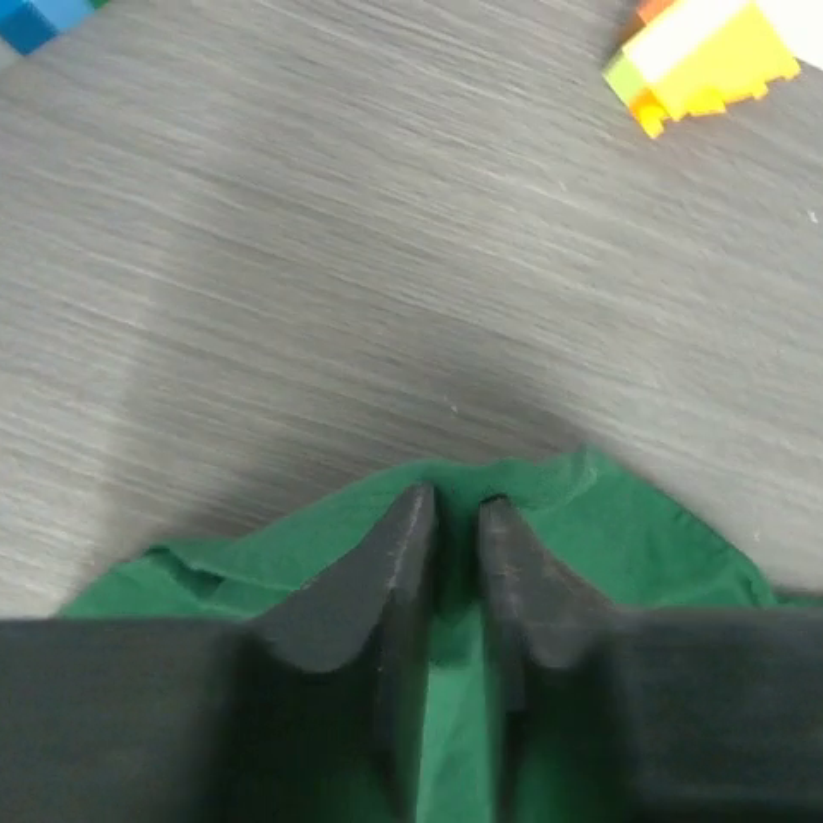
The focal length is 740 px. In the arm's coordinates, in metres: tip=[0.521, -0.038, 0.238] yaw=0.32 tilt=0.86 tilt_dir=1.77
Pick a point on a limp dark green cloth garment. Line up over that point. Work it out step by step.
Limp dark green cloth garment: pixel (612, 527)
Going straight down, the gripper lands at: (396, 440)
Error right in the picture ≈ 0.105 m
Error up in the picture ≈ -0.042 m
Picture right, in the arm's axes = (cos(yaw), sin(yaw)) = (cos(0.32), sin(0.32)) = (0.949, 0.315)
Picture up, in the arm's axes = (-sin(yaw), cos(yaw)) = (-0.315, 0.949)
Move = error right · picture right + error up · picture up = 0.105 · (0.949, 0.315) + (-0.042) · (-0.315, 0.949) = (0.113, -0.007) m
Goal = tip + move = (0.521, -0.038) + (0.113, -0.007) = (0.634, -0.045) m
Distance to move = √(0.113² + (-0.007)²) = 0.113 m
Already lined up (within 0.02 m)? 0.113 ≥ 0.02, so no
